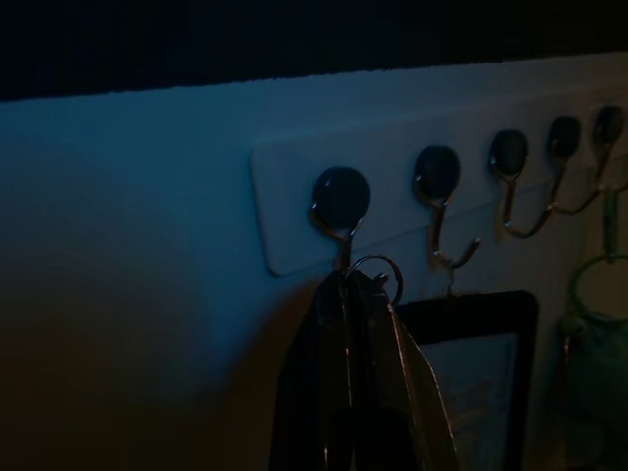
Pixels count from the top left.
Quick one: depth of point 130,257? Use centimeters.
9.0 cm.

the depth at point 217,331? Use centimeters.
10.3 cm.

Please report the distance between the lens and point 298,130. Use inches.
4.1 in.

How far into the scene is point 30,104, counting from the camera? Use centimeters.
7.7 cm.

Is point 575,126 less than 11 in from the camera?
Yes.

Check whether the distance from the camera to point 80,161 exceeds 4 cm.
Yes.

